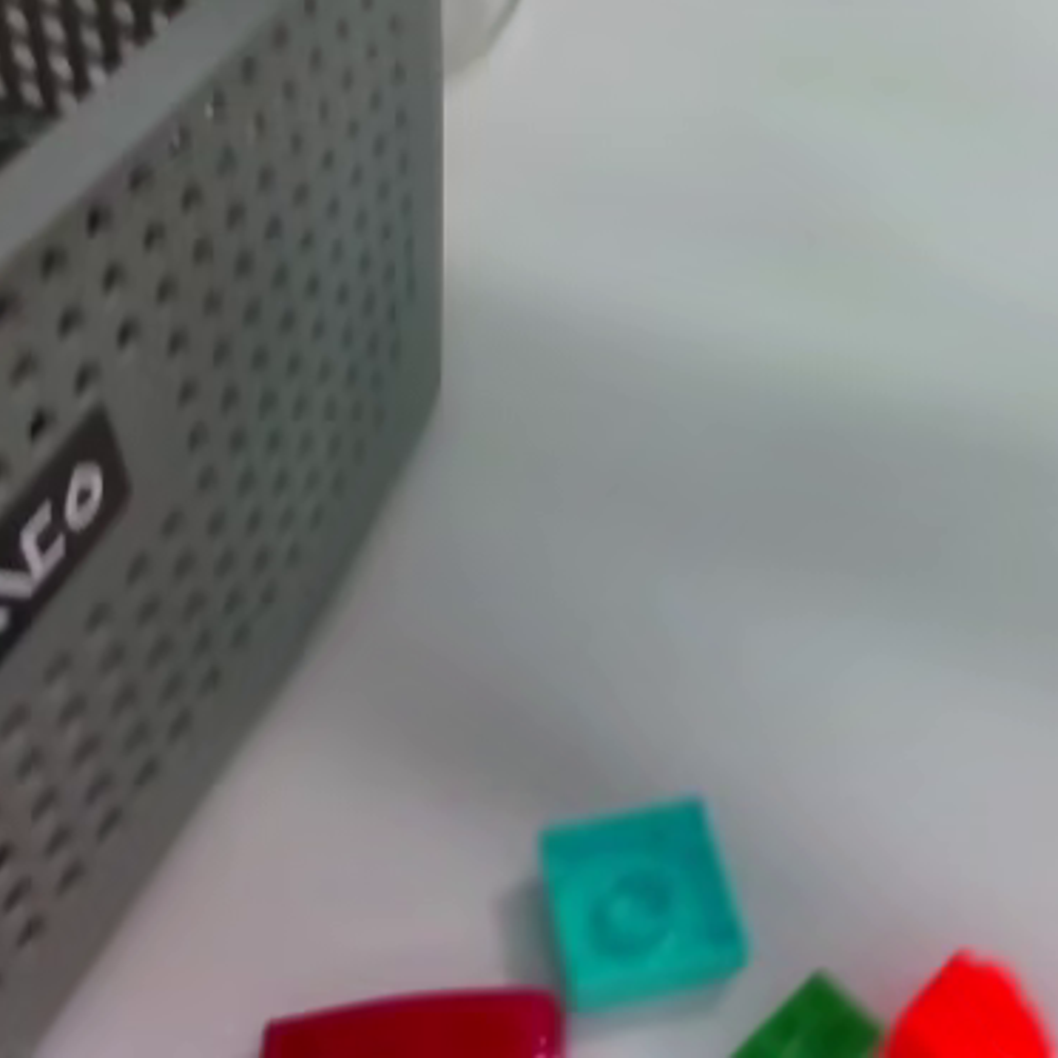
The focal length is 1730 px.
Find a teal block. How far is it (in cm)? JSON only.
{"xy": [635, 880], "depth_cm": 31.2}
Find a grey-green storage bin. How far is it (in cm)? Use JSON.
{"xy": [143, 376], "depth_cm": 25.5}
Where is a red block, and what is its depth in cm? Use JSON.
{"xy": [971, 1013], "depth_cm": 29.2}
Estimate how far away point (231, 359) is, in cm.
28.1
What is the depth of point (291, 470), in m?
0.314
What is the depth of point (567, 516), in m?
0.386
